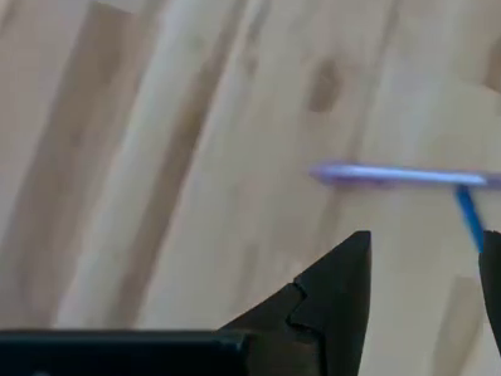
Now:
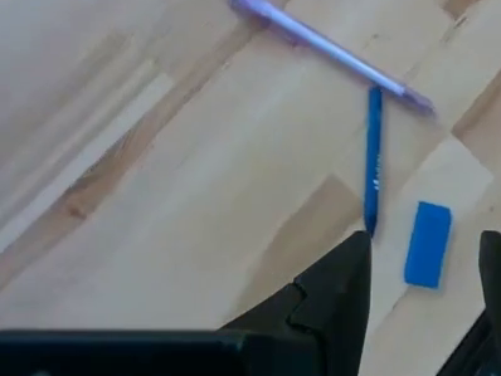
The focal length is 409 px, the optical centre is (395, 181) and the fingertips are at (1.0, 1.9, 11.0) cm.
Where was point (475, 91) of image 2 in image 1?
out of view
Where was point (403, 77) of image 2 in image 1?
[477, 167]
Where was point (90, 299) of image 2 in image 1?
out of view
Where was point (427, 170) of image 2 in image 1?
out of view
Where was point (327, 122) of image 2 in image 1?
[433, 234]
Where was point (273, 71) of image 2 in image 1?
[374, 214]
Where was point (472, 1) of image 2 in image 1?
out of view
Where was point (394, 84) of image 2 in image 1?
[472, 177]
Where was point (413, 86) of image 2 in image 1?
[489, 169]
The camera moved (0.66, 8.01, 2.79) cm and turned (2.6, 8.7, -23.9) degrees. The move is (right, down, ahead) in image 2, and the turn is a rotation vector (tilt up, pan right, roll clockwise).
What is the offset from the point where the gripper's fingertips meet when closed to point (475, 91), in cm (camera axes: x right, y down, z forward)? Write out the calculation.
Match in image 1: out of view, so can't triangulate
Depth by eye ≈ 26.4 cm
Right of the camera = (x - centre x) · depth / focal length = (475 - 395) · 26.4 / 409 = 5.2 cm
Down from the camera = (y - centre y) · depth / focal length = (91 - 181) · 26.4 / 409 = -5.8 cm
Offset = (right, down, depth) - fingertips = (5.2, -5.8, 26.4) - (1.0, 1.9, 11.0) = (4.2, -7.7, 15.4) cm
Between the fingers? no
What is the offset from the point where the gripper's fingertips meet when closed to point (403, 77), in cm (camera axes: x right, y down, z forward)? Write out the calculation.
Match in image 1: (477, 167)
Lens distortion: small
With the camera's turn undone = (477, 167) rotated by (-2.6, -8.7, 23.9) degrees = (411, 206)
Parallax in y = 206 - 77 = 129 px
Pixels from centre = 206 - 181 = 25 px
Depth = (focal length · move down - pixels from centre · move ahead) / parallax = (409 · 8.01 - 25 · 2.79) / 129 = (3276.09 - 69.75) / 129 = 3206.34 / 129 = 24.9 cm
Right of the camera = (x - centre x) · depth / focal length = (403 - 395) · 24.9 / 409 = 0.5 cm
Down from the camera = (y - centre y) · depth / focal length = (77 - 181) · 24.9 / 409 = -6.3 cm
Offset = (right, down, depth) - fingertips = (0.5, -6.3, 24.9) - (1.0, 1.9, 11.0) = (-0.5, -8.2, 13.9) cm
Between the fingers? no
